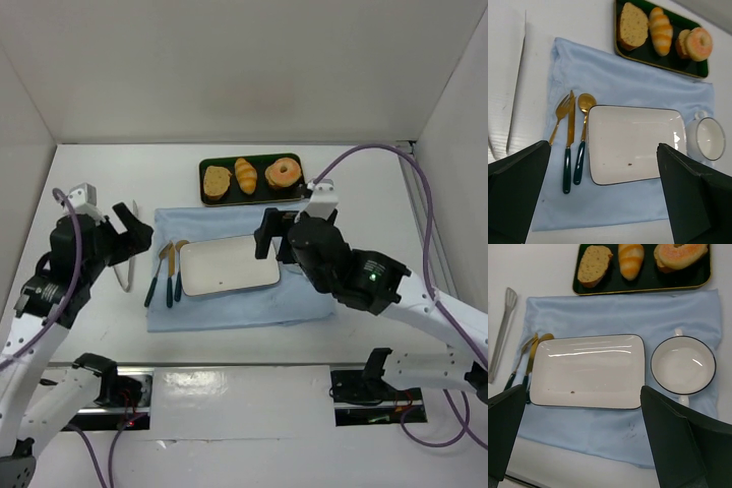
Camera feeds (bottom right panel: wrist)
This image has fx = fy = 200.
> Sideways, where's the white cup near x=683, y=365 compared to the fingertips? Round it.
Right: 18 centimeters.
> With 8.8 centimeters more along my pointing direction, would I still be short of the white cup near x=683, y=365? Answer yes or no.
Yes.
